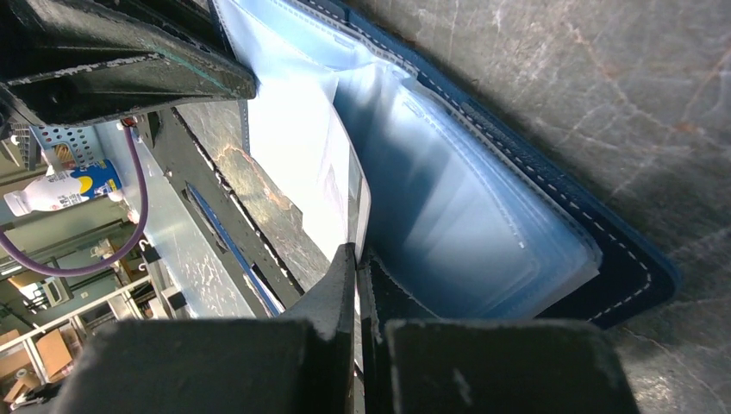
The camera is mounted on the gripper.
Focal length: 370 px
Estimate the camera's range to pixel [402, 38]. [millimetres] Just the number.
=> 101
Give me the depth of pixel [165, 147]. [millimetres] Just the number.
=> 330
Which is further into the scene, pixel [566, 163] or pixel [218, 85]?
=> pixel [218, 85]
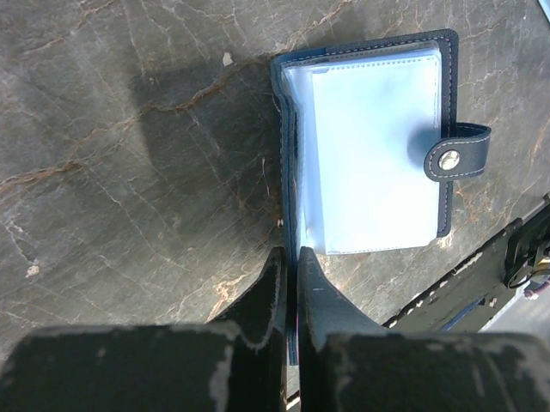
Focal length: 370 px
Estimate the camera's range to pixel [430, 311]. [millimetres] Just the number.
=> 324
Give me the depth of pixel [230, 359]. [millimetres] Just the number.
=> 34
Which is further into the scene, pixel [104, 276] or pixel [96, 105]?
=> pixel [104, 276]
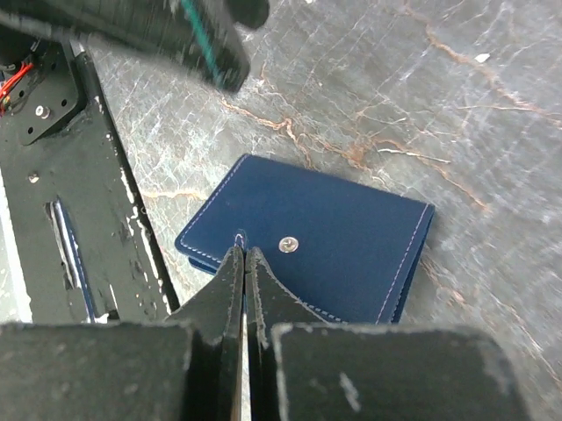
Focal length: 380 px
Estimate the camera's range to pixel [104, 109]. [millimetres] Just the number.
=> 283
Give me the depth of pixel [422, 114]. [millimetres] Just the number.
=> 204
Which is further into the scene, pixel [451, 260] or pixel [365, 274]?
=> pixel [451, 260]
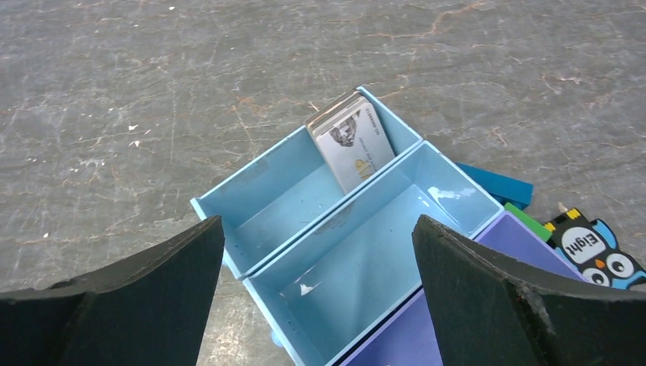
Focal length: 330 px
Estimate the camera's range to pixel [329, 119]. [millimetres] Just the number.
=> 263
Give me the depth of pixel [81, 323]. [millimetres] Just the number.
=> 61
Which is further into the scene, pixel [393, 89] or pixel [593, 248]?
=> pixel [393, 89]
